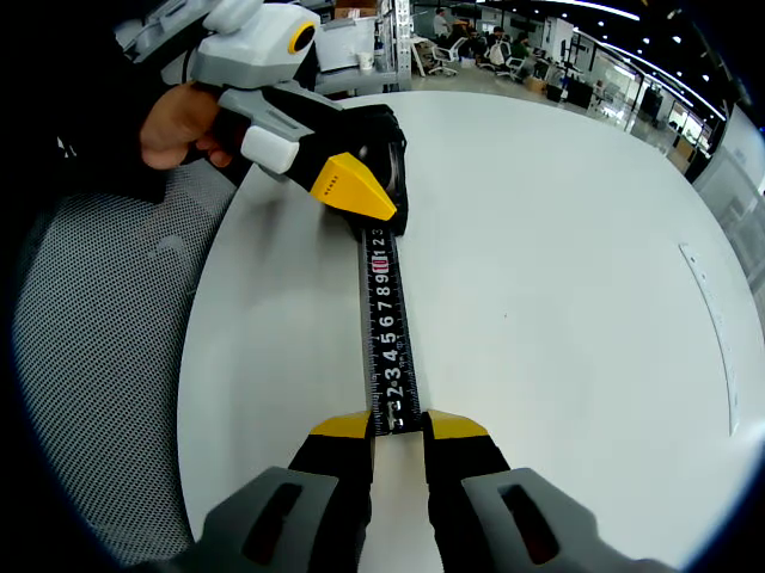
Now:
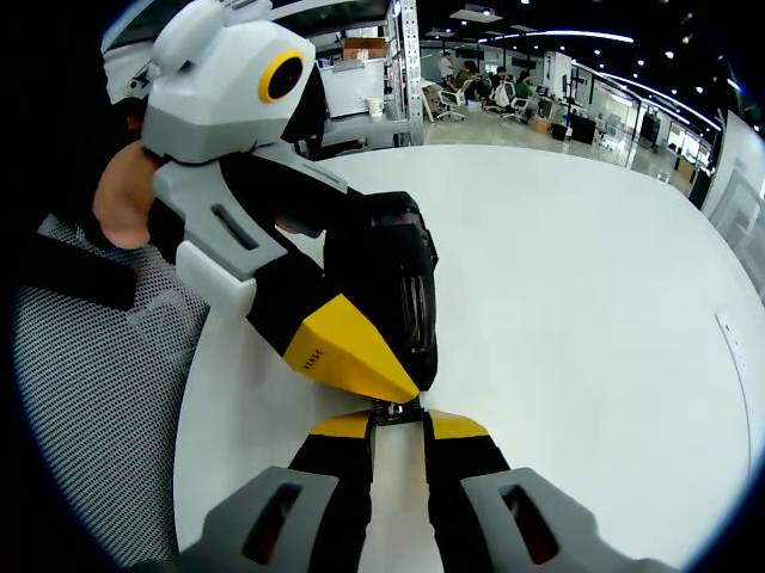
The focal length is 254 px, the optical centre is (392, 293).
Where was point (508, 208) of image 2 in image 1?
[475, 136]
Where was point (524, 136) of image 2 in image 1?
[517, 94]
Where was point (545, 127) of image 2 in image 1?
[540, 87]
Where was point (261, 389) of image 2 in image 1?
[273, 253]
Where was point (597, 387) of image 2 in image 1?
[542, 252]
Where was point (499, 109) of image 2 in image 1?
[493, 67]
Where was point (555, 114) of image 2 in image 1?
[551, 76]
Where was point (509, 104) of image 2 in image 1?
[504, 63]
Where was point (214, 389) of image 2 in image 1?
[232, 264]
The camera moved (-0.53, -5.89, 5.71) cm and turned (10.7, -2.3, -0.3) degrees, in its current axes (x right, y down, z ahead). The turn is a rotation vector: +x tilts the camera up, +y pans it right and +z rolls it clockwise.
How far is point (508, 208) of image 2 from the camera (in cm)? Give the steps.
Same point in image 1: (475, 136)
Lens distortion: too large to triangulate
Depth ≈ 24.6 cm
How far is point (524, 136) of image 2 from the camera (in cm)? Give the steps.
Same point in image 1: (517, 94)
Lens distortion: too large to triangulate
Depth ≈ 271.4 cm
